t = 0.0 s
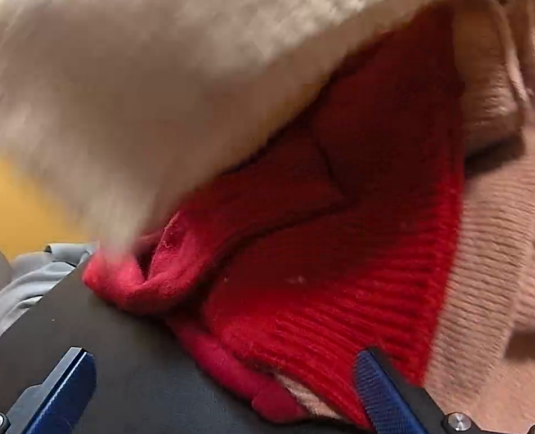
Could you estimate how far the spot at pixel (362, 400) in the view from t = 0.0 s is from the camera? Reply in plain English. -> It's about 94 mm away.
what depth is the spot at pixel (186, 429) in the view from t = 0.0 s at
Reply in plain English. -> 141 mm.
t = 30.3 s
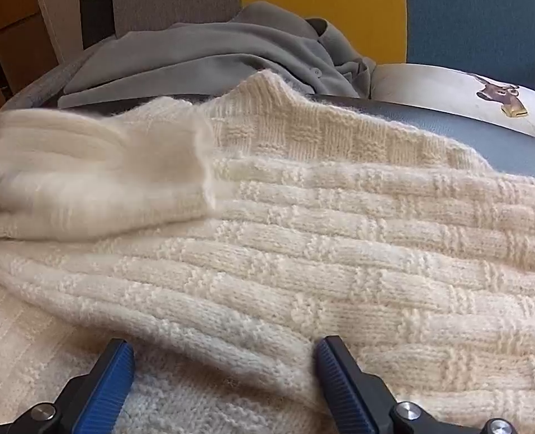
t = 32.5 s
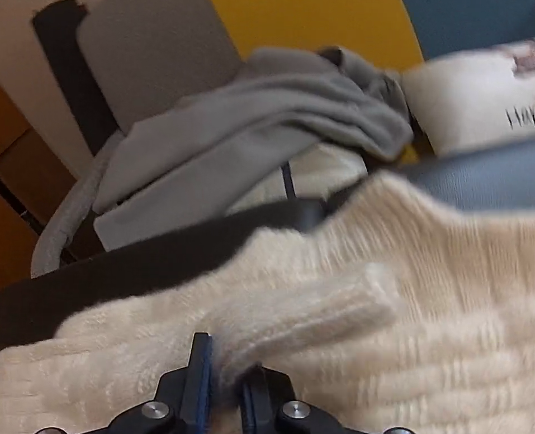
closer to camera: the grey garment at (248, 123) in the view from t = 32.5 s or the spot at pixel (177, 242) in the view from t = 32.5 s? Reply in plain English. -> The spot at pixel (177, 242) in the view from t = 32.5 s is nearer the lens.
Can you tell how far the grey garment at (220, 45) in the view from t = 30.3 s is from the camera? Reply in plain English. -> Its depth is about 573 mm.
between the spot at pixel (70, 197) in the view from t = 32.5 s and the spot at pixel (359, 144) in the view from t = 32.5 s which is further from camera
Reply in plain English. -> The spot at pixel (70, 197) in the view from t = 32.5 s is deeper.
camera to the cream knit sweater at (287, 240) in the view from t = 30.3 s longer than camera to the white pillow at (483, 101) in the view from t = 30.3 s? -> no
